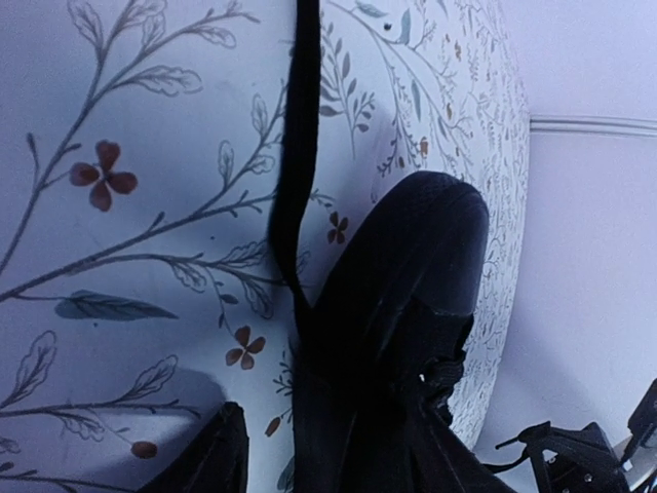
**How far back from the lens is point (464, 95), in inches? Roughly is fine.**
roughly 9 inches

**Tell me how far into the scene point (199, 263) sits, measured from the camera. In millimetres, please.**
roughly 84 millimetres

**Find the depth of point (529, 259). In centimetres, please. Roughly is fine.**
roughly 63 centimetres

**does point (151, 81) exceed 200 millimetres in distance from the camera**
no

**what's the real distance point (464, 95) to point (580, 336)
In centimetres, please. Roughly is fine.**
roughly 57 centimetres

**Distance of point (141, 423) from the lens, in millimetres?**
roughly 72 millimetres

